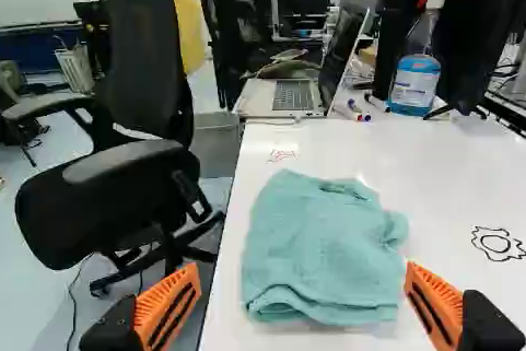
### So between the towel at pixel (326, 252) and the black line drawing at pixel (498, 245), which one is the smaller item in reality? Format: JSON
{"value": "black line drawing"}

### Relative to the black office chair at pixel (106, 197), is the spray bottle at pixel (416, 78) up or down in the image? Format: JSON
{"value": "up"}

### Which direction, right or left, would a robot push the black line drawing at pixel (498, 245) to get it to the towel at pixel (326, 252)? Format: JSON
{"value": "left"}

